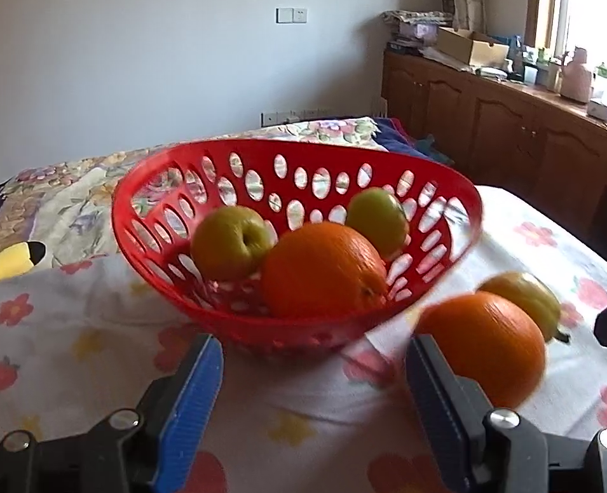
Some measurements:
| est. distance point 173,315 to the orange at 323,269 | 14 cm |
| the orange at 323,269 distance to camera | 22 cm |
| depth reading for point 391,401 | 23 cm |
| distance the yellow pear at 525,295 to point 292,53 | 205 cm |
| the red perforated basket at 166,260 range from camera | 27 cm |
